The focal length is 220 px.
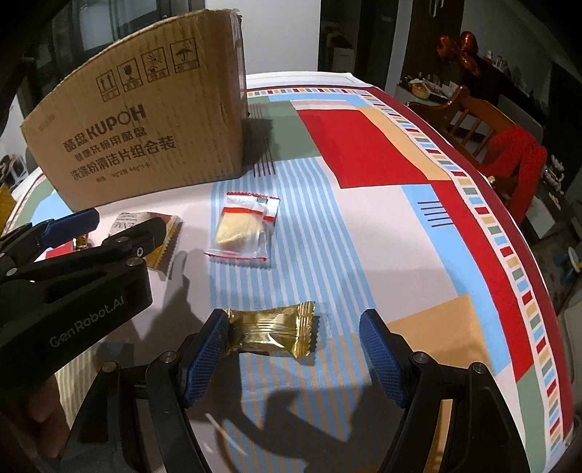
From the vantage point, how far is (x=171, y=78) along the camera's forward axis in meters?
0.098

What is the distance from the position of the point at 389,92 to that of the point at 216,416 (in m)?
2.813

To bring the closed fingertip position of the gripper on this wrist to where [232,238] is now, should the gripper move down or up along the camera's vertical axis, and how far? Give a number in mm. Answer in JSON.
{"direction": "up", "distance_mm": 45}

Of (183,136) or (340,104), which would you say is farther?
(340,104)

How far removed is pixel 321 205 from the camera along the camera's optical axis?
0.173 metres

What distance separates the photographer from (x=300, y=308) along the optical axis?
12.2 cm

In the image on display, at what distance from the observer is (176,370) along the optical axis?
67 mm

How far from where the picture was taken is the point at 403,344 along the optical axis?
0.082 m

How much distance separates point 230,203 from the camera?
0.167 m

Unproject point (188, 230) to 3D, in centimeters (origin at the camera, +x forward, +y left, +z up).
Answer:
(16.0, 8.1, 1.5)

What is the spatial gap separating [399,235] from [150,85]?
21.3 centimetres

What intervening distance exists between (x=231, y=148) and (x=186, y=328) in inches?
5.41

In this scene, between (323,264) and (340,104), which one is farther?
(340,104)

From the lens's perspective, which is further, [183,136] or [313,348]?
[183,136]

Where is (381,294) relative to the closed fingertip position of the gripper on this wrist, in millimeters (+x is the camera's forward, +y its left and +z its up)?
(4, -54, 9)

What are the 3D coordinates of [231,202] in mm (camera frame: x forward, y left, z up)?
(169, 49, 38)

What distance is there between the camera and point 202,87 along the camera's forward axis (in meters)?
0.110

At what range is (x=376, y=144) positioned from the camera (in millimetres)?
231

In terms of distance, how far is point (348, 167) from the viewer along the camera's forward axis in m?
0.202

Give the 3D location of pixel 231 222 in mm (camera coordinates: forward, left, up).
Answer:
(152, 44, 20)

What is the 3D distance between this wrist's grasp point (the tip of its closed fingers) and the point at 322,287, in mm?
22

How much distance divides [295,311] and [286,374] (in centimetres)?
3.6

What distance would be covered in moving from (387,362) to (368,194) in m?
0.143

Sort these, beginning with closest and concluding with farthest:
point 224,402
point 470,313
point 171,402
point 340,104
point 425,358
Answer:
point 171,402, point 425,358, point 224,402, point 470,313, point 340,104

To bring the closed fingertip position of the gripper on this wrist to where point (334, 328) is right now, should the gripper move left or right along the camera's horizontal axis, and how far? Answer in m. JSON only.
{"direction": "right", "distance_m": 0.022}

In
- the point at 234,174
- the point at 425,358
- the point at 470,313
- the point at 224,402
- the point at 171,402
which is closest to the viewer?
the point at 171,402

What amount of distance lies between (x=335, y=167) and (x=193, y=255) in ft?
0.485
